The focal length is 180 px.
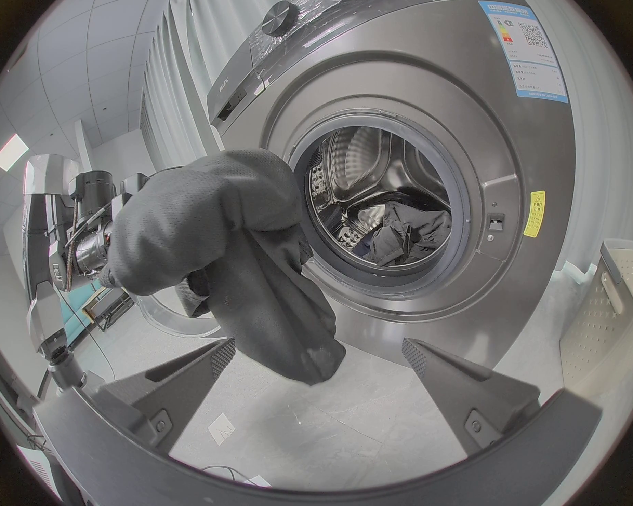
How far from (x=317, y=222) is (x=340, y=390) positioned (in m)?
0.497

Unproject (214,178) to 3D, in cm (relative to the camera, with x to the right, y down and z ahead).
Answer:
(-6.3, -4.6, 9.4)

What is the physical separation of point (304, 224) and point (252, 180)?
274mm

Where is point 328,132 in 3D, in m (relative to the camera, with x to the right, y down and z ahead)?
(0.016, -0.167, 0.215)

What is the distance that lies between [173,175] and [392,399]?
24.45 inches

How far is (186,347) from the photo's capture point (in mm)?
759

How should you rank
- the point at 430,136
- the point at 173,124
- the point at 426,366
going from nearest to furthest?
1. the point at 426,366
2. the point at 430,136
3. the point at 173,124

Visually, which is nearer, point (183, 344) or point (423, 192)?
point (423, 192)

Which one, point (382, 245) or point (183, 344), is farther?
point (183, 344)

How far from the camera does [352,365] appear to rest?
516 millimetres

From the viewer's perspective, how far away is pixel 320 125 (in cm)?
21.5

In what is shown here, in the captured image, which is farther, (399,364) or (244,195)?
(399,364)

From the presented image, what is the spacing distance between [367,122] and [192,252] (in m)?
0.225

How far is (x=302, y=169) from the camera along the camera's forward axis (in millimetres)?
303

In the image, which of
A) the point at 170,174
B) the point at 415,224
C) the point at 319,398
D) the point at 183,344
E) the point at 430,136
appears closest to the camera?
the point at 170,174

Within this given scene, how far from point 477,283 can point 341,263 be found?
27.7 cm

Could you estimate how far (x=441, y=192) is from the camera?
0.393 metres

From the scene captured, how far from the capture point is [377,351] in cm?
47.9

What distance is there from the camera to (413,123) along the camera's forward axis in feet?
0.497

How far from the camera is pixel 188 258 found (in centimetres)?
8.5

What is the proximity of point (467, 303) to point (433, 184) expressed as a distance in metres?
0.316

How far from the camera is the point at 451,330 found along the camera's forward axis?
26.6 cm

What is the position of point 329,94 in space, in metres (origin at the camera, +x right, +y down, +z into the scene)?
(0.017, -0.209, 0.183)
